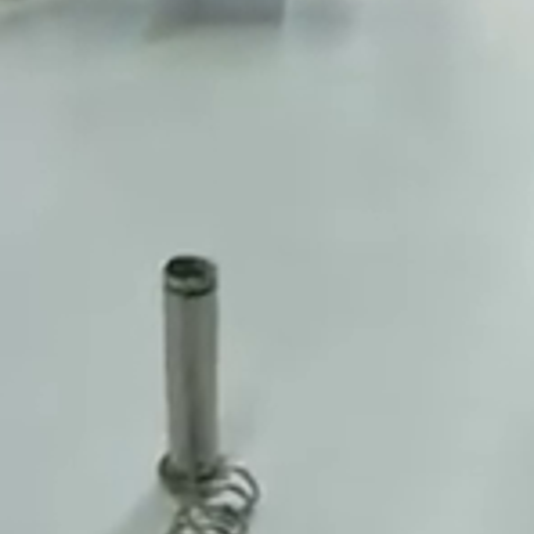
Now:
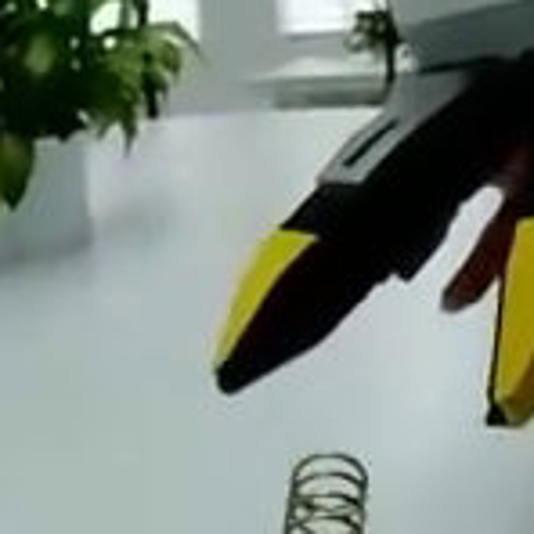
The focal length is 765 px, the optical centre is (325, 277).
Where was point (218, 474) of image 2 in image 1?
[460, 261]
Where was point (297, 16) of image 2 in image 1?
out of view
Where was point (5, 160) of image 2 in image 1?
out of view
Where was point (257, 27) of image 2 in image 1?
out of view
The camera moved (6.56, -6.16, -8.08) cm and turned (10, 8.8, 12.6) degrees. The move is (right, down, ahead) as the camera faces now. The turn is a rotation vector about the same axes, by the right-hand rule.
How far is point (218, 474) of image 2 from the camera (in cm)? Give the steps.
Match in image 1: (460, 261)
Lens distortion: too large to triangulate
Depth ≈ 38.0 cm
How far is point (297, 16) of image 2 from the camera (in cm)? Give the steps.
Match in image 1: out of view, so can't triangulate
Depth ≈ 564.9 cm
